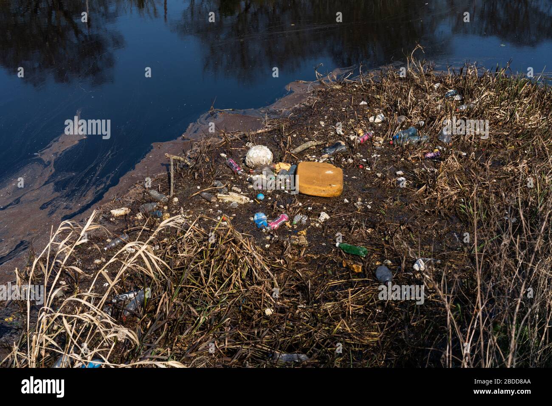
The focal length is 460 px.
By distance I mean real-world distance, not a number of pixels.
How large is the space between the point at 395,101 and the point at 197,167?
7.67 feet

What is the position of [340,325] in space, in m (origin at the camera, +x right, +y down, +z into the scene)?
(0.37, 0.70, 2.63)

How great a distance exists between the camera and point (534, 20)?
8.21 m

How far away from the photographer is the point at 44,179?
4.10 m

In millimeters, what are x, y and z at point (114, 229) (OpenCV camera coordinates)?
(-1189, 194, 3420)

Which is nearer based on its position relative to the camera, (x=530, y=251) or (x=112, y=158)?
(x=530, y=251)

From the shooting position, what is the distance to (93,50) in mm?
6848

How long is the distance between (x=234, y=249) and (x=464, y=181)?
7.03 ft

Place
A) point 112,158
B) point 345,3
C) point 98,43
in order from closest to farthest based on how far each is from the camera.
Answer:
point 112,158, point 98,43, point 345,3

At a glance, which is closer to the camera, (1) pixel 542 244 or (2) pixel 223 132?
(1) pixel 542 244

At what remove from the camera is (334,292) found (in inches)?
112

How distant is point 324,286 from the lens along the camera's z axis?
2.94 m

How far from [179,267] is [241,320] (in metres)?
0.50

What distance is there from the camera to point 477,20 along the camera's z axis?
327 inches

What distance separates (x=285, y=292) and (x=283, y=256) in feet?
1.18

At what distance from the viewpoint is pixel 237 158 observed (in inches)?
171

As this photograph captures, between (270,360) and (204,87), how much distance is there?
4.24m

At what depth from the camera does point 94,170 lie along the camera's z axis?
13.9 feet

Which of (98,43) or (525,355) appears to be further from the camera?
(98,43)

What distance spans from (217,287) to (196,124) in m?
2.69

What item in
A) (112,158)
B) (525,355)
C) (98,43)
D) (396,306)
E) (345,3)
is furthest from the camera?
(345,3)

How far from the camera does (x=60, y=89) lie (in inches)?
226

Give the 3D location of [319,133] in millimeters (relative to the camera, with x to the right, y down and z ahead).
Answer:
(452, -720, 4762)
